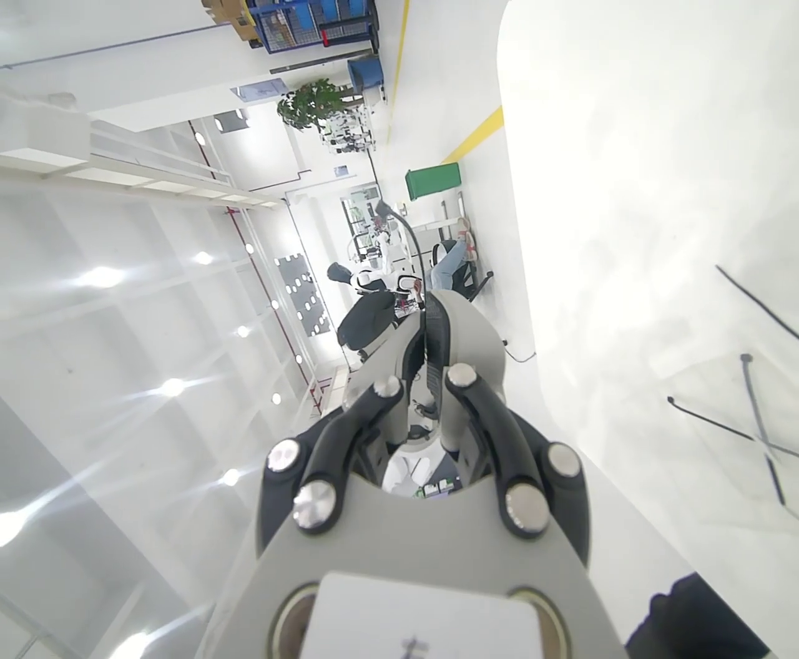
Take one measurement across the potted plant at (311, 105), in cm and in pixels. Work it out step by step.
Physical size ≈ 111.9 cm
Opposite edges: (283, 121), (341, 88)
Size in the image = √((341 − 283)² + (121 − 88)²) = 67 px
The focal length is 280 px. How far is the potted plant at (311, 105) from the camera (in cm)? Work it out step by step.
Depth = focal length × physical size / size in the image = 280 × 111.9 / 67 = 467.6 cm
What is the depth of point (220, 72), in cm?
380.5
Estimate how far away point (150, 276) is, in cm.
419.4
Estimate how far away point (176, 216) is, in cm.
484.8
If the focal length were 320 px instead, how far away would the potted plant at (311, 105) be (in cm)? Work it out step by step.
Depth = focal length × physical size / size in the image = 320 × 111.9 / 67 = 534.4 cm
